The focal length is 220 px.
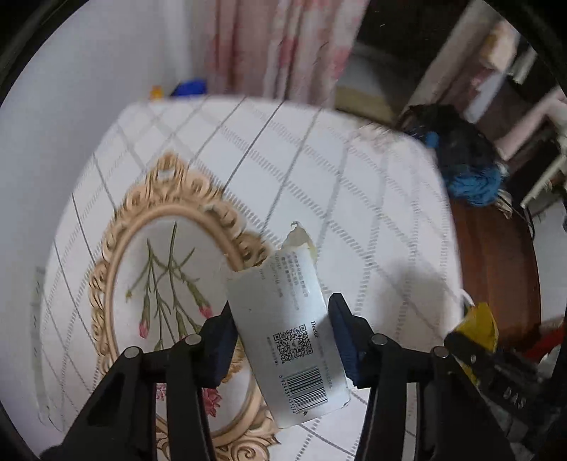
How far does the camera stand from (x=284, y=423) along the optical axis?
84 millimetres

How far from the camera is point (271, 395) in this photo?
0.088 metres

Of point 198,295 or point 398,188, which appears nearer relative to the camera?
point 198,295

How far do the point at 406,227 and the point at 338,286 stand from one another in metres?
0.120

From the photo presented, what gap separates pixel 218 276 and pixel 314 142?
205 mm

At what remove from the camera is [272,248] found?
0.683 feet

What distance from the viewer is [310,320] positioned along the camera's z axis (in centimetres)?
9.7

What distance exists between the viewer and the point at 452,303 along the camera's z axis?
21.1cm

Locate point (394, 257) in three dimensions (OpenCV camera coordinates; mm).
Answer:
(123, 19, 222)

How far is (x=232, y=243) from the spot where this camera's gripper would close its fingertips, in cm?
9.5

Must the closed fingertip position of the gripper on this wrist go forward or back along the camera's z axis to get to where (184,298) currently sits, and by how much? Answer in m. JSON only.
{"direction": "forward", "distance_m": 0.050}

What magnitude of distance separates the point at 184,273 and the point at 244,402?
13.3 cm

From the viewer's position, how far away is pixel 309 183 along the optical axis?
0.787ft

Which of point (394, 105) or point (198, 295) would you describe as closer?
point (198, 295)

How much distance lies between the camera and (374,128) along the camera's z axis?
0.297m

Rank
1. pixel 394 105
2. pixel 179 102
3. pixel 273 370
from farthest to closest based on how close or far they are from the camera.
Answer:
pixel 394 105 > pixel 179 102 > pixel 273 370

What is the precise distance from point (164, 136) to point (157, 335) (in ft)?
0.812

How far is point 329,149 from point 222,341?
25.9cm

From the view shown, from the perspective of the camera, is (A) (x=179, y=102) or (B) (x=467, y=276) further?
(B) (x=467, y=276)

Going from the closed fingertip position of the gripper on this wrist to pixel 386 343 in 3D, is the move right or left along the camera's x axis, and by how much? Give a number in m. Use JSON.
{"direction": "right", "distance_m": 0.039}

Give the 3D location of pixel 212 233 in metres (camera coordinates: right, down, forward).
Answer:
(-0.071, -0.007, 0.205)

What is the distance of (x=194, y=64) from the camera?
0.692 m

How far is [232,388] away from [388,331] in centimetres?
16.2

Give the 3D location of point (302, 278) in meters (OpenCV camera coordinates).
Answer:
(0.008, 0.018, 0.104)

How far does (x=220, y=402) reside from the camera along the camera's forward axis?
0.151 meters

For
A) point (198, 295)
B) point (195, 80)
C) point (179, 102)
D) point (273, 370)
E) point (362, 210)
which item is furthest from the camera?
point (195, 80)

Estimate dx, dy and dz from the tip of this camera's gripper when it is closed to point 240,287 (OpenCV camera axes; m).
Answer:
(-0.021, -0.013, -0.031)
